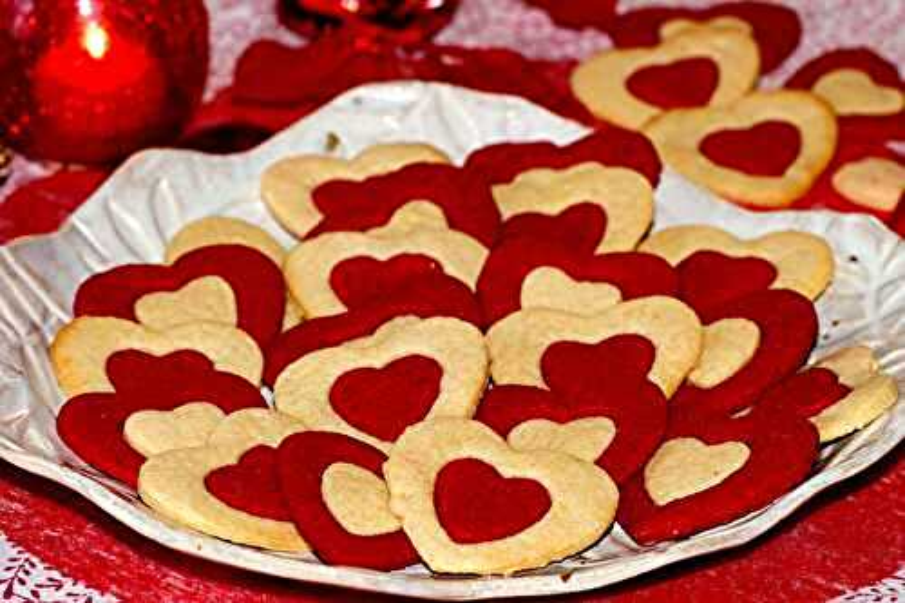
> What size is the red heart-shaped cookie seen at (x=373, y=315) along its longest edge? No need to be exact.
approximately 3 in
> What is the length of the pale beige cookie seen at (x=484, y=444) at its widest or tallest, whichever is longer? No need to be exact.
approximately 3 in
